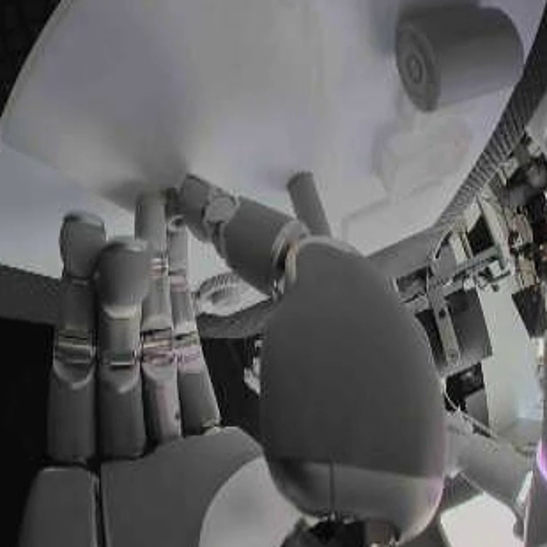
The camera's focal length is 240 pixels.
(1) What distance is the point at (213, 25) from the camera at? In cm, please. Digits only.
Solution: 6.3
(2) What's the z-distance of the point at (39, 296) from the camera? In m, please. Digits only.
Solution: 0.158
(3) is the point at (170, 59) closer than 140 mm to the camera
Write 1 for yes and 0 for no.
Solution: 1
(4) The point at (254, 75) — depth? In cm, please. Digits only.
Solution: 8.4
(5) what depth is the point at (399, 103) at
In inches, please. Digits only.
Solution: 4.9
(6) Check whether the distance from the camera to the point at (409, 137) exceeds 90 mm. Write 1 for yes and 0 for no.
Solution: 1
